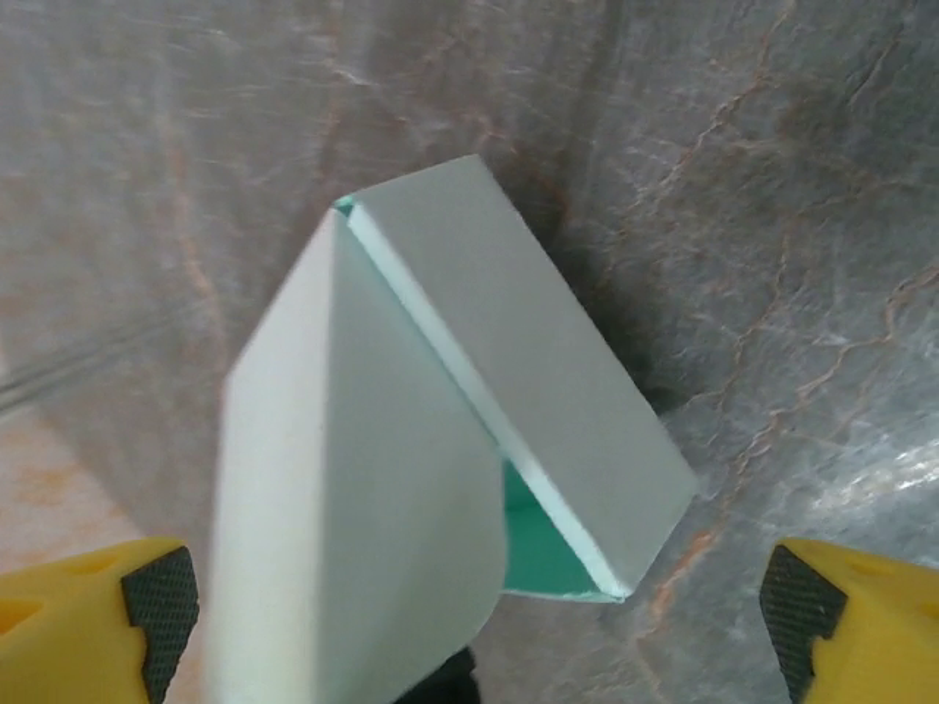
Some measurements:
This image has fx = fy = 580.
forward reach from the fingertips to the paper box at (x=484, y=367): 1.4 in.
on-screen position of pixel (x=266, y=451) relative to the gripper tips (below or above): Above.
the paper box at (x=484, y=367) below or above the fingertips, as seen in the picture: Above.
